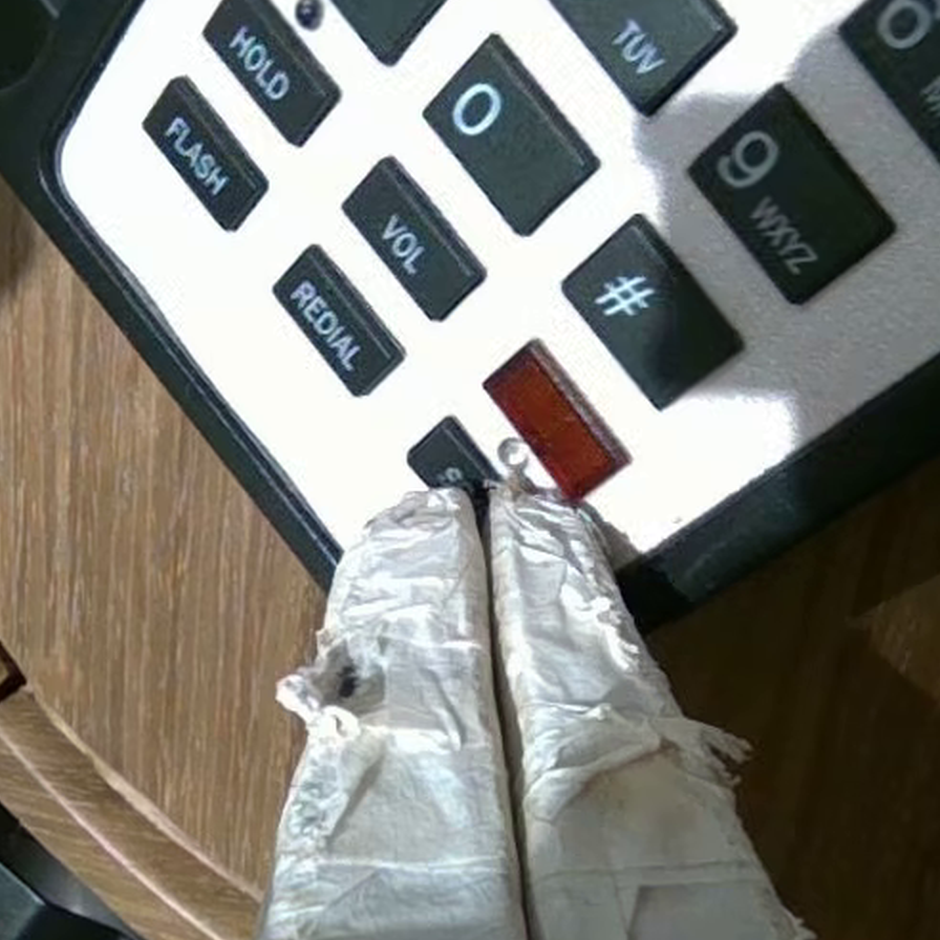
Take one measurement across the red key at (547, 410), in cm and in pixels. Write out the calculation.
Actual size ≈ 1.5 cm
Edge pixels: (509, 360), (601, 482)
Size in pixels = √((601 − 509)² + (482 − 360)²) = 153 px
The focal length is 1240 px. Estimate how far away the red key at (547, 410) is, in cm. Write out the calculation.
Distance = focal length × actual size / size in pixels = 1240 × 1.5 / 153 = 12.2 cm
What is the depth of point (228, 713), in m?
0.193
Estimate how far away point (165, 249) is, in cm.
13.6
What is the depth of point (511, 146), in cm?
11.0
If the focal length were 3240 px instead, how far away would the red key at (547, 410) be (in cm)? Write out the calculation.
Distance = focal length × actual size / size in pixels = 3240 × 1.5 / 153 = 31.8 cm
